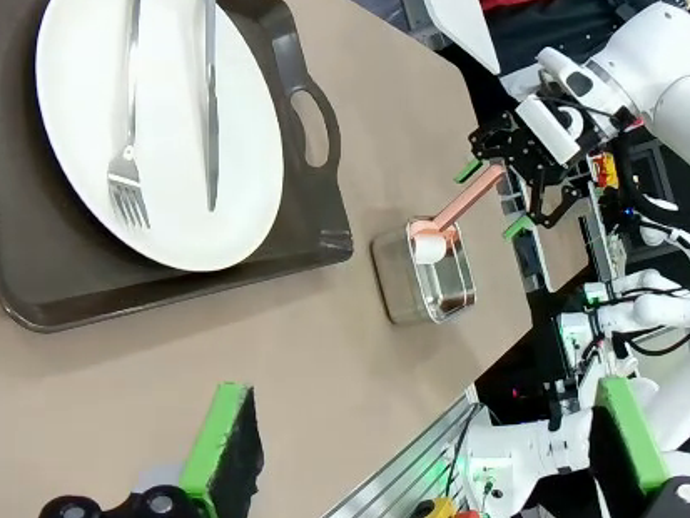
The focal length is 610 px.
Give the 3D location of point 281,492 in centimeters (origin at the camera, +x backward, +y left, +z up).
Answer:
(-46.6, 5.4, -18.7)

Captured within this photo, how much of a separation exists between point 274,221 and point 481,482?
80.3 centimetres

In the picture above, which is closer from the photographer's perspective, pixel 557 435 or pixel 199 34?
pixel 199 34

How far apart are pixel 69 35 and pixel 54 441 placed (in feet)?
0.85

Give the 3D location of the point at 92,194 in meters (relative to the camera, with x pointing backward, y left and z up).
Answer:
(-0.359, 0.159, 0.038)

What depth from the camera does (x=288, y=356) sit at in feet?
1.72

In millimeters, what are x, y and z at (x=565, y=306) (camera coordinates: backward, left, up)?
(-2251, -853, -192)

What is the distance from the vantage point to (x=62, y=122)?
350mm

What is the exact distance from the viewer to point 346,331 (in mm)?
617

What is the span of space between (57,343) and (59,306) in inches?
0.88

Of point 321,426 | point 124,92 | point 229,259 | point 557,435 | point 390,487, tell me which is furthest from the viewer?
point 557,435

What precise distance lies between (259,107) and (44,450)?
34.9 centimetres

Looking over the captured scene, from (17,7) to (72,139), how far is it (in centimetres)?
10.3

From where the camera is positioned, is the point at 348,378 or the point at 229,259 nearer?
the point at 229,259

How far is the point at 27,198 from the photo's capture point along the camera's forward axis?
1.091ft

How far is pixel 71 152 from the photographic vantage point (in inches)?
13.87

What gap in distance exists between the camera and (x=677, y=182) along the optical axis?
14.626ft

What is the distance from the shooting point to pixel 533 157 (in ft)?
2.15

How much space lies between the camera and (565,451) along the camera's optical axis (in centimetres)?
103.7

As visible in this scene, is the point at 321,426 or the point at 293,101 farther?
the point at 293,101

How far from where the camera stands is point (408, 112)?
92.6 centimetres

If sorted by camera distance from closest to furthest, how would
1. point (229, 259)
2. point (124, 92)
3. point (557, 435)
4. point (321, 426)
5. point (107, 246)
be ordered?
point (107, 246) < point (124, 92) < point (229, 259) < point (321, 426) < point (557, 435)

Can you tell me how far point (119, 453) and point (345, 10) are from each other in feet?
2.21
